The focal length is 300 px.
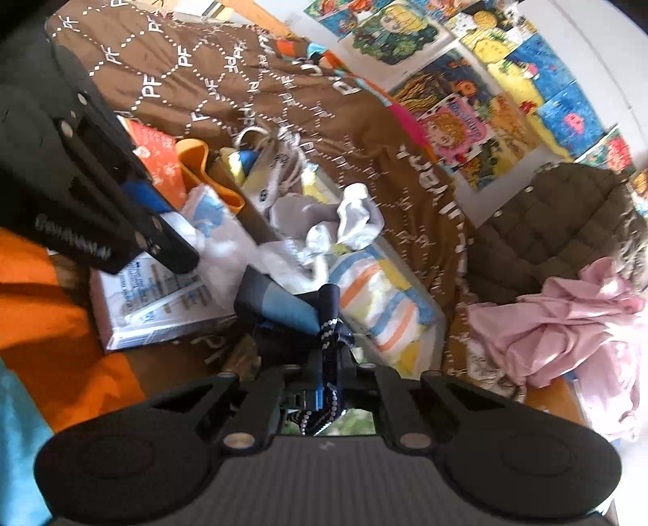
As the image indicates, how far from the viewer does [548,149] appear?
878mm

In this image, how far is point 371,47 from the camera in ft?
3.022

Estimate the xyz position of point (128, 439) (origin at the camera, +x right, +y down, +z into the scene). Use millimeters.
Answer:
(-43, 34, 47)

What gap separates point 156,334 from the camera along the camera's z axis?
0.164 m

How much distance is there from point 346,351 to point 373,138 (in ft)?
2.012

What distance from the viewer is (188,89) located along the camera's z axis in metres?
0.310

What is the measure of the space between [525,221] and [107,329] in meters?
0.942

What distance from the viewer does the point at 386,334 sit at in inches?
12.03

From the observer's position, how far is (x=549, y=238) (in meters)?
0.653

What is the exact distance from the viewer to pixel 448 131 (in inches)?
38.82

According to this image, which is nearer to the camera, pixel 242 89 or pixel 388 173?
pixel 242 89

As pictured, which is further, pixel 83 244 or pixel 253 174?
pixel 253 174

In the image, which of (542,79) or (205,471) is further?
(542,79)

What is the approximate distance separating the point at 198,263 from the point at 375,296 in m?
0.208

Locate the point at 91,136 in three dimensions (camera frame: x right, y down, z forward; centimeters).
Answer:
(-11.2, -6.8, 9.6)

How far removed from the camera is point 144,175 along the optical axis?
0.422 ft

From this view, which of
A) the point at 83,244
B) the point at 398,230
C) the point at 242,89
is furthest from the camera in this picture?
the point at 398,230

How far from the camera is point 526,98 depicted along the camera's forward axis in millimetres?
829

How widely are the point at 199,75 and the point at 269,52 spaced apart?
1.409 feet

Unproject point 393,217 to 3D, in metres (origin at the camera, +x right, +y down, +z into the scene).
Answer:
(0.132, -0.127, 0.585)

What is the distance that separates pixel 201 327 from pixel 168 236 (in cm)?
8.5

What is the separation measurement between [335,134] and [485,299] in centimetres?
54.9

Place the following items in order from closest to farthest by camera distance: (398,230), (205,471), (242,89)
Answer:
1. (205,471)
2. (242,89)
3. (398,230)
